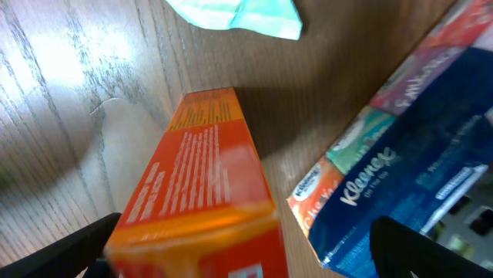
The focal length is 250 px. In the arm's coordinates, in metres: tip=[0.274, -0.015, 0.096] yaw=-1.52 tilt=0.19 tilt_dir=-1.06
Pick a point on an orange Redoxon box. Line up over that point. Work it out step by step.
Orange Redoxon box: at (197, 230)
Spot straight below the gripper: (223, 131)
Gap right in the image ~ -0.016 m
Gap up in the image ~ 0.028 m (measured parallel to the ground, though from here the point appears below the landing spot)
Image right, in the arm's axes = (cos(yaw), sin(yaw)) = (cos(-1.52), sin(-1.52)) = (0.051, -0.999)
Image up, in the arm's axes = (-sin(yaw), cos(yaw)) = (0.999, 0.051)
Move = gap right * image right + gap up * image up = -0.016 * (0.051, -0.999) + 0.028 * (0.999, 0.051) = (0.027, 0.017) m
Goal = tip + move = (0.274, -0.015) + (0.027, 0.017) = (0.301, 0.002) m
Length of the move = sqrt(0.027**2 + 0.017**2) = 0.032 m
Lined up before the move (within 0.02 m)? 0.032 >= 0.02, so no
